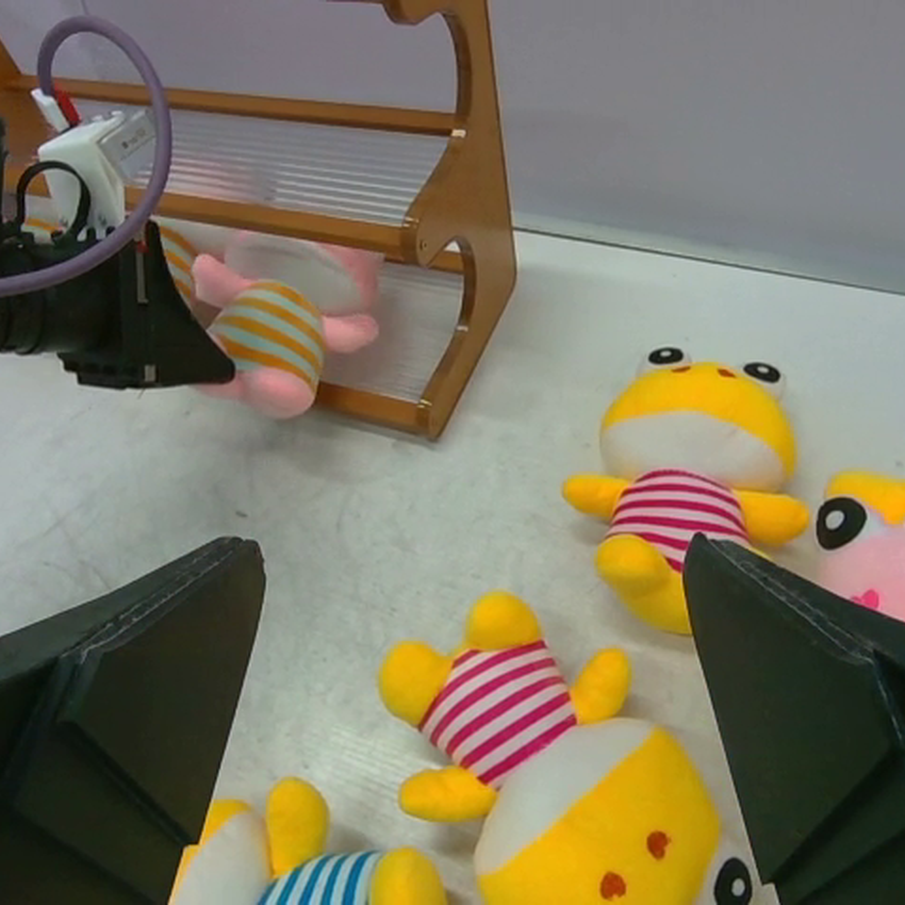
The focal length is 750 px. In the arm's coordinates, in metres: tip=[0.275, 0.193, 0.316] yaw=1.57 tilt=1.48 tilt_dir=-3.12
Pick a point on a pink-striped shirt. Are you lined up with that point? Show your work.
Pink-striped shirt: pixel (504, 706)
Where the gripper would land if it went straight down: (550, 785)
Error right in the image ~ -0.022 m
Error up in the image ~ 0.040 m
Image right, in the arm's axes = (cos(yaw), sin(yaw)) = (cos(1.57), sin(1.57)) = (0.001, 1.000)
Image up, in the arm's axes = (-sin(yaw), cos(yaw)) = (-1.000, 0.001)
Move = error right * image right + error up * image up = -0.022 * (0.001, 1.000) + 0.040 * (-1.000, 0.001) = (-0.040, -0.022) m
Goal = tip + move = (0.275, 0.193) + (-0.040, -0.022) = (0.235, 0.171) m
Distance to move = sqrt((-0.040)**2 + (-0.022)**2) = 0.046 m
Lined up (within 0.02 m)? 0.046 >= 0.02, so no
